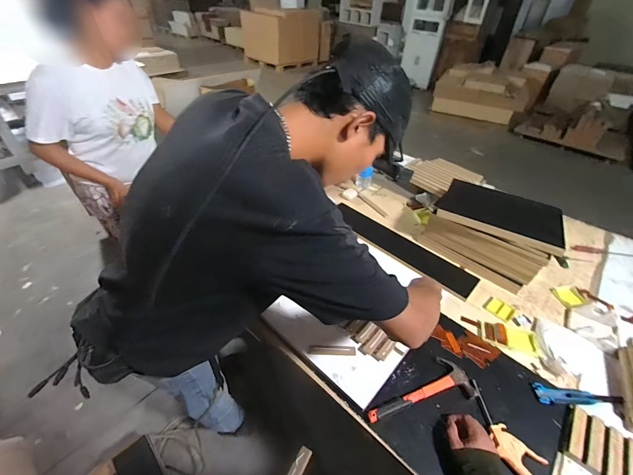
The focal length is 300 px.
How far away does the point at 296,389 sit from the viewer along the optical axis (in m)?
1.352

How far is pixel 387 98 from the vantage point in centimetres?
48.6

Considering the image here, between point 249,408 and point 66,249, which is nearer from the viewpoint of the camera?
point 249,408

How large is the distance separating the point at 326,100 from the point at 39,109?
1.077 metres

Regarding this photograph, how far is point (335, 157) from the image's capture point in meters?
0.526

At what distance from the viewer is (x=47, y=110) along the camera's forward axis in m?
0.991

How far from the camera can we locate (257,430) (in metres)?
1.272

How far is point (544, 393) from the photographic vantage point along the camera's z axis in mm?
675

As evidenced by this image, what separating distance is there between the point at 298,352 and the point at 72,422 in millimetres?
1228

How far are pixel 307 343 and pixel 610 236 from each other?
4.132 ft

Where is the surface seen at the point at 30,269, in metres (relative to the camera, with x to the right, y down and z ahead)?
(-1.777, 0.195, 1.847)

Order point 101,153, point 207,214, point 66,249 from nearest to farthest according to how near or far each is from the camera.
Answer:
point 207,214
point 101,153
point 66,249

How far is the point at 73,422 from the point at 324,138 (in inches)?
62.42

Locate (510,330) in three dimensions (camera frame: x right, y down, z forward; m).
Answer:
(0.527, 0.252, 0.803)

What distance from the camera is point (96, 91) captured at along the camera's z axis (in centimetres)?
101.6

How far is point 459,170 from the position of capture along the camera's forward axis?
1360 mm

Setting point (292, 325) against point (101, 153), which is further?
point (101, 153)

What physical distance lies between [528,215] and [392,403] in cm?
79.6

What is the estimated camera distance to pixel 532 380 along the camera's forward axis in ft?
2.302

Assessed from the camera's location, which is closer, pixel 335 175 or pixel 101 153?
pixel 335 175

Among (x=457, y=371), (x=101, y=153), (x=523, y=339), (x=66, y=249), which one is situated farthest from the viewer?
(x=66, y=249)

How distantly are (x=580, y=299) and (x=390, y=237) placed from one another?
59.2cm

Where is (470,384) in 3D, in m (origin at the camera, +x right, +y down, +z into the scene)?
(0.350, 0.334, 0.675)
